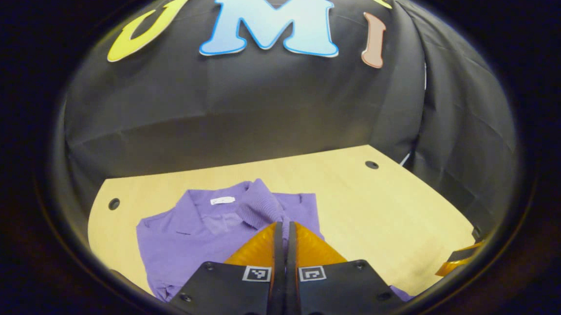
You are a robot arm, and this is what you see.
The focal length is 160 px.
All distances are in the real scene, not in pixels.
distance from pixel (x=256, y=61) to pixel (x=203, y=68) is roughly 0.14m
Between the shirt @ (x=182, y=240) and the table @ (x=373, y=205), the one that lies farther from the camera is the table.
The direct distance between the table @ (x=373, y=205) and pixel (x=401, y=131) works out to 0.54m.
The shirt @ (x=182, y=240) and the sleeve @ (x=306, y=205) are 0.27m apart.
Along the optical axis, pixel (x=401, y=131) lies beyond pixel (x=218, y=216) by 0.31m.
